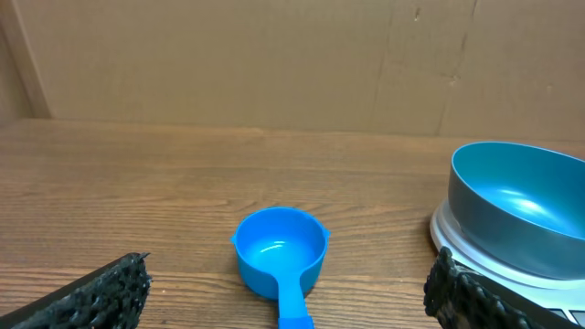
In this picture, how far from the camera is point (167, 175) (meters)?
Looks like 0.443 m.
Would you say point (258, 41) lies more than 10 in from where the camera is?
yes
